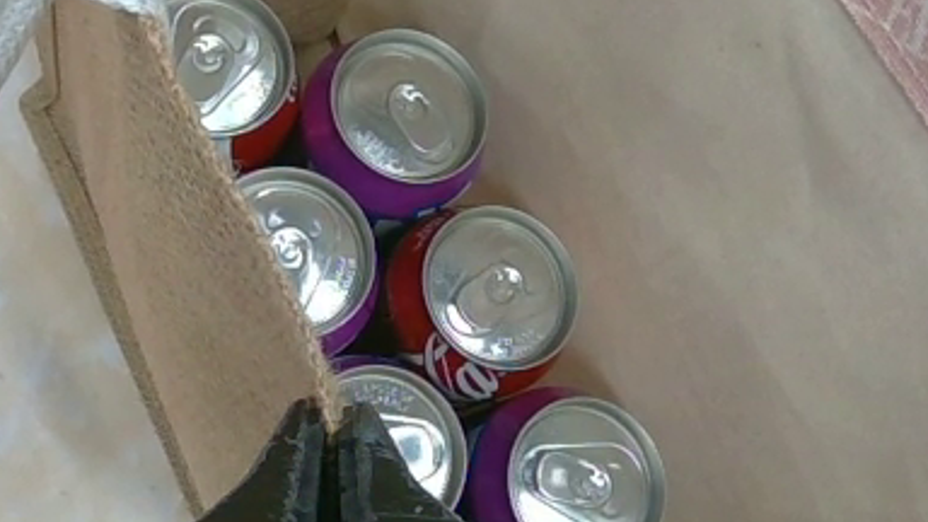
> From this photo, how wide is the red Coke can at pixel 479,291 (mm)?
Looks like 61 mm.
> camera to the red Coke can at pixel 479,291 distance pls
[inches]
The camera is 11.5 in from the red Coke can at pixel 479,291.
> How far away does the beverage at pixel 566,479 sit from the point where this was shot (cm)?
It's about 28.7 cm away.
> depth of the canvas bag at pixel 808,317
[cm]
Its depth is about 25.1 cm.
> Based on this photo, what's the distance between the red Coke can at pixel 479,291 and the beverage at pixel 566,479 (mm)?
I get 63 mm.
